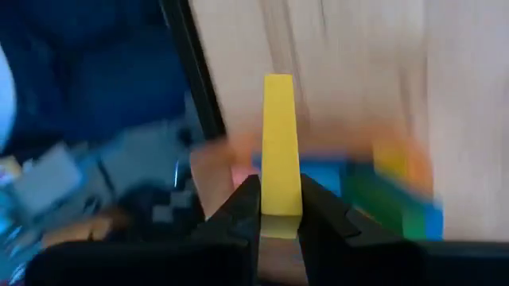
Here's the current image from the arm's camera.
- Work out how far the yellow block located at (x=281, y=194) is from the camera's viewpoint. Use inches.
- It's about 3.4 inches away.
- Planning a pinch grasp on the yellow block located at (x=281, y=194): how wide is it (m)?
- About 0.013 meters across.
